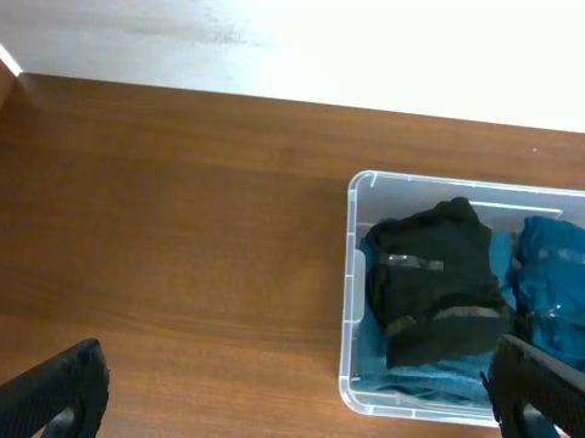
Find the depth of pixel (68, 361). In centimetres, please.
8.2
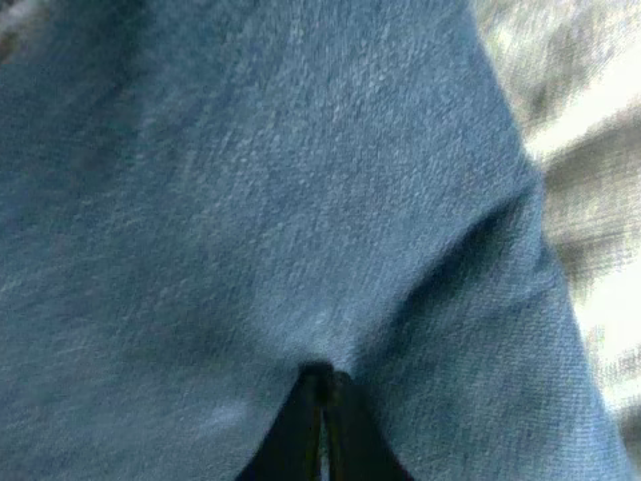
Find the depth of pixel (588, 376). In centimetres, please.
9.9
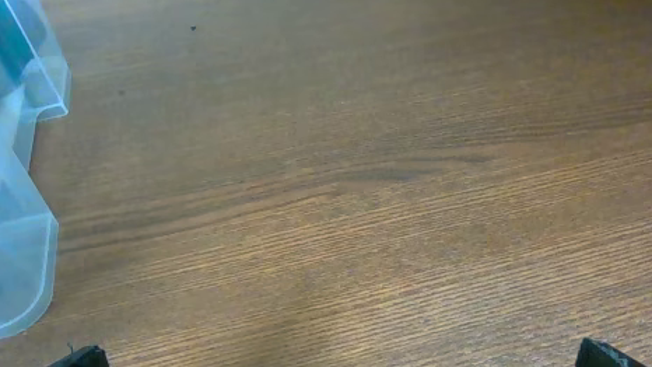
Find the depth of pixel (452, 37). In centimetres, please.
38.0
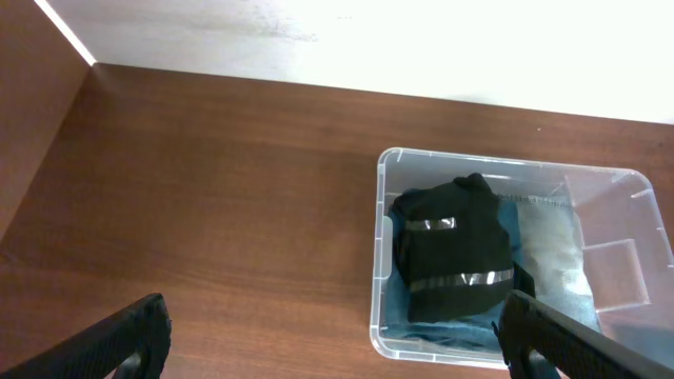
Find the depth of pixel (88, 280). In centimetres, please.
54.4
